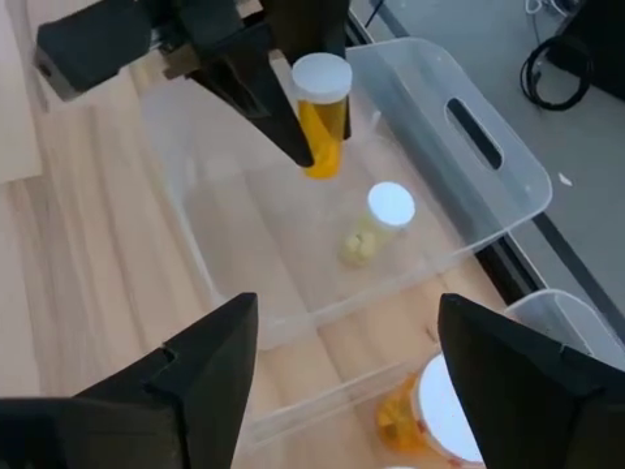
Prompt: Quick check: fingertips to the cap at (389, 199), along the approach axis, how far in inches? Reply in plain English.
Response: 4.9 in in the pointing direction.

Prompt: Quick check: fingertips to the small bottle at (323, 76), along the approach axis, how far in inches? Reply in plain English.
Response: 4.1 in in the pointing direction.

Prompt: Tell me how to nudge the arm so it's aiming right at the small bottle at (323, 76). Use inches. Reply in plain English.
Response: It needs 0.3 in to the left and 2.2 in up.

